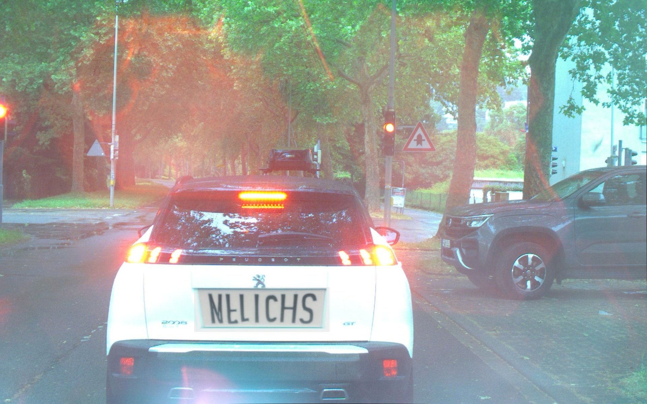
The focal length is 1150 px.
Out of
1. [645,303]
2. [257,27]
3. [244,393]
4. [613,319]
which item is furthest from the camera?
[257,27]

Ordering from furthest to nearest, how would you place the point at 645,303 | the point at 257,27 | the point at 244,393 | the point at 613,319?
the point at 257,27 → the point at 645,303 → the point at 613,319 → the point at 244,393

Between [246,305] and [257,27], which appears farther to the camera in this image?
[257,27]

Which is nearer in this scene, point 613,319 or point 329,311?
point 329,311

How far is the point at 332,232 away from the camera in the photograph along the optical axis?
246 inches

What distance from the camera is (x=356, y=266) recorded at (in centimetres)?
623

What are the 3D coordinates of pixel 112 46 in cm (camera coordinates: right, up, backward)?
(-1117, 806, -6168)

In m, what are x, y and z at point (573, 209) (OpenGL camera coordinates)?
(3.33, -0.16, -15.23)

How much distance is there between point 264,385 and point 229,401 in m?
0.20

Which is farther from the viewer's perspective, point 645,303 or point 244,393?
point 645,303

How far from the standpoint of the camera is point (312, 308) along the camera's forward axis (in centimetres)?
614

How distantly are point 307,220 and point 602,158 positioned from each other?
48454 mm

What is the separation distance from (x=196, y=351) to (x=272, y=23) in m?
49.4

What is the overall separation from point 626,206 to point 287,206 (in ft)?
33.3

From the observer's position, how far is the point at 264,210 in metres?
6.20

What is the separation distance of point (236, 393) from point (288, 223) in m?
0.94

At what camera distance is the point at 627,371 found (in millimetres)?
9305

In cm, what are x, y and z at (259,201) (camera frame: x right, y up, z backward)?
(-35, -2, -659)

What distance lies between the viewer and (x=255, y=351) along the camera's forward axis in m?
6.16

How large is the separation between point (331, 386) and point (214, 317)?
723 mm

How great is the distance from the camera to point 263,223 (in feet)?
20.3

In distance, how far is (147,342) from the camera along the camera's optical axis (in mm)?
6229

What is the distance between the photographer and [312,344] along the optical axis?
6159mm
